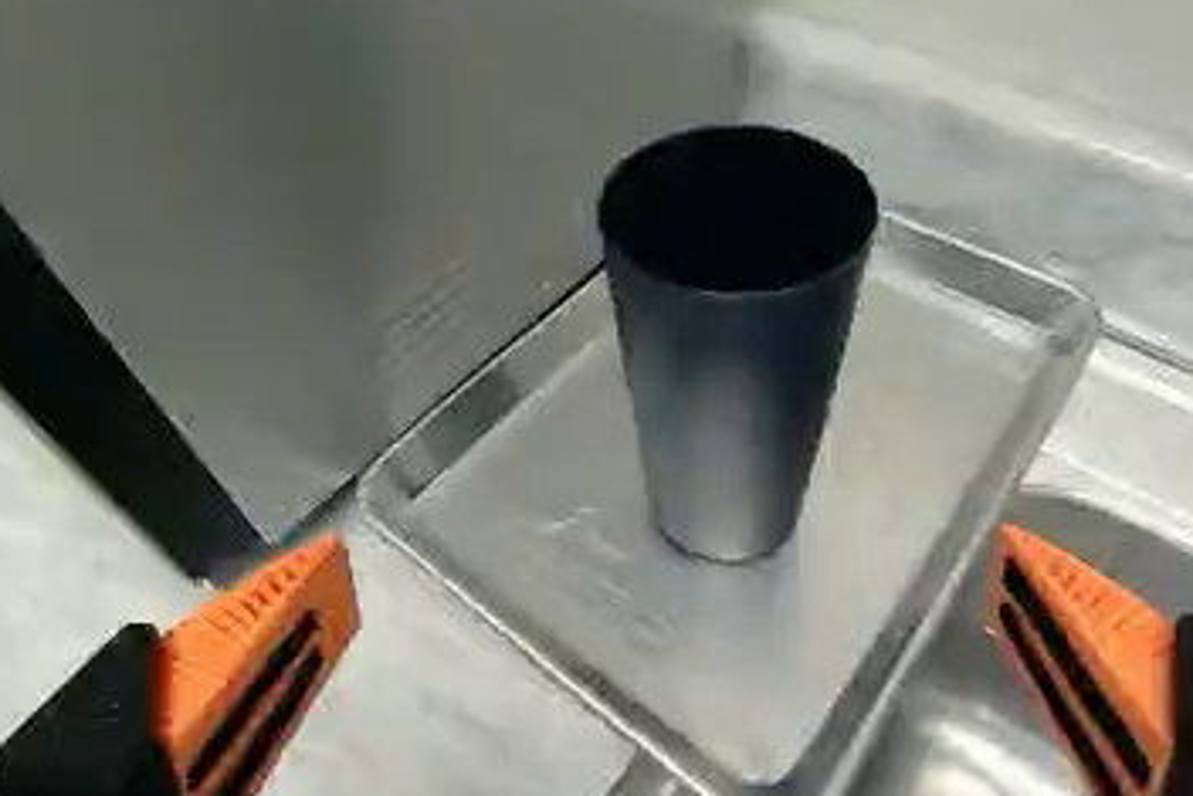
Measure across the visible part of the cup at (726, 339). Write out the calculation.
Physical span ≈ 7.5 cm
Edge pixels: (615, 310), (838, 369)
Span in the image = √((838 − 615)² + (369 − 310)²) = 231 px
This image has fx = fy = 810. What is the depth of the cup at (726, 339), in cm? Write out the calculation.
Depth = focal length × physical span ÷ span in the image = 810 × 7.5 ÷ 231 = 26.3 cm
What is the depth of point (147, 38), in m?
0.204
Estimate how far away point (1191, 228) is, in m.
0.397
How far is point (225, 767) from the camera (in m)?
0.132
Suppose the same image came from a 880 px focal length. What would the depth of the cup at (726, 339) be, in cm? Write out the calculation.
Depth = focal length × physical span ÷ span in the image = 880 × 7.5 ÷ 231 = 28.6 cm
